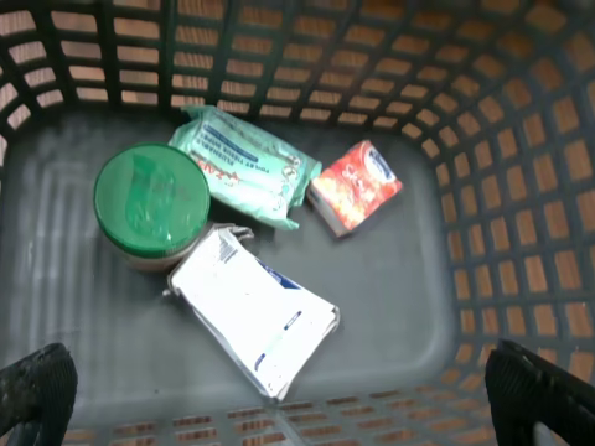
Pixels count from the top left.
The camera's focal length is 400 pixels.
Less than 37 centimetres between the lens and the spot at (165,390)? Yes.
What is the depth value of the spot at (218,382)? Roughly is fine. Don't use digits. Thirty centimetres.
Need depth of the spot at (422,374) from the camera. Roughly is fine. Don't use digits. Thirty-four centimetres.
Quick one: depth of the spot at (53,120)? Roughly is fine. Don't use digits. Thirty centimetres.
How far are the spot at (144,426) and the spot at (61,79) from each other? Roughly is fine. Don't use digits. Twenty-four centimetres.
